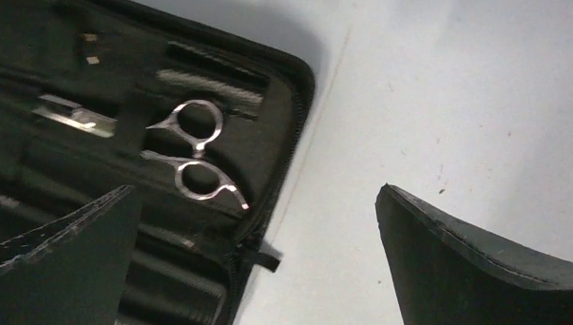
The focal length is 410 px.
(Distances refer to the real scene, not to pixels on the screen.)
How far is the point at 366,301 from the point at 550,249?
0.324 ft

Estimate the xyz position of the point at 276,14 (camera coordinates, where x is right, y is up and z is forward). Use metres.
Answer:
(-0.006, 0.074, 0.202)

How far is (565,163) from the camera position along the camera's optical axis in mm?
208

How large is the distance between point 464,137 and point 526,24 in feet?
0.192

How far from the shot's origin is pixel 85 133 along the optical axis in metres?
0.219

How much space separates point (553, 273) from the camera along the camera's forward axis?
7.5cm

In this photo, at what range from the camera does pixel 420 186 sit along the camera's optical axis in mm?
218

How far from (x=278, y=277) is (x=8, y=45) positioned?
0.659ft

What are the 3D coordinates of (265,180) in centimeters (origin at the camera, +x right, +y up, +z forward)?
(-1.1, -0.9, 21.6)

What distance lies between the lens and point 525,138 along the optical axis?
0.207 metres

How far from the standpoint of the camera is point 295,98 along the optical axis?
20.2cm

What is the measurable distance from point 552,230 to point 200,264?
0.186 meters

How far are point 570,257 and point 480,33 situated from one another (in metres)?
0.124

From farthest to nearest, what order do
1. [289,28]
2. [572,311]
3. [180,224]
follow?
[180,224] > [289,28] > [572,311]

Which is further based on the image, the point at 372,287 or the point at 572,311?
the point at 372,287

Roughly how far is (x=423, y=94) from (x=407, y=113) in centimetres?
1.2

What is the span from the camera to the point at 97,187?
22.4 cm

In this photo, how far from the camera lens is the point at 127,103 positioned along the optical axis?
0.703 feet

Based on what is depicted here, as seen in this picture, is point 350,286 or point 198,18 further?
point 350,286

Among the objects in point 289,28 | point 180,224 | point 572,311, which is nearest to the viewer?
point 572,311

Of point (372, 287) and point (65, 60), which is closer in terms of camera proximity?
point (65, 60)

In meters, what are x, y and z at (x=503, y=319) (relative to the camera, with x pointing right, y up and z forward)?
(0.039, -0.028, 0.077)

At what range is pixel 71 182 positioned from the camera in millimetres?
224
